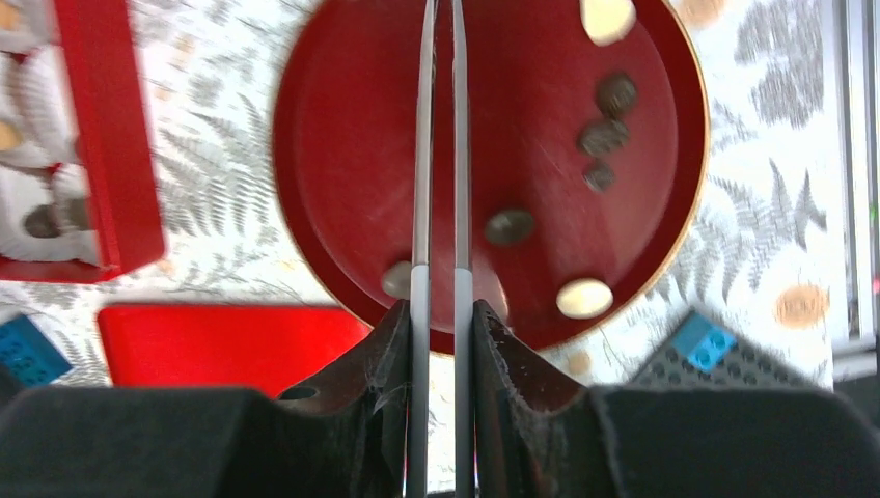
direction to move the small blue block at column 704, row 341 to reach the red box at column 105, row 161, left or right: left
To reach the red tray at column 609, row 233, the red box at column 105, row 161 would have to move horizontally in the image, toward the right.
Vertical direction of the red box at column 105, row 161 from the small blue block at column 704, row 341 in the frame: up
Vertical direction of the red tray at column 609, row 233 from the small blue block at column 704, row 341 in the frame: up
